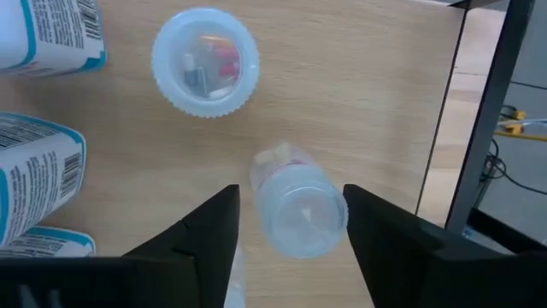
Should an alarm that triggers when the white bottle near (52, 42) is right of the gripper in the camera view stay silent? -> Yes
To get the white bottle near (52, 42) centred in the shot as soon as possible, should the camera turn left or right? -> Left
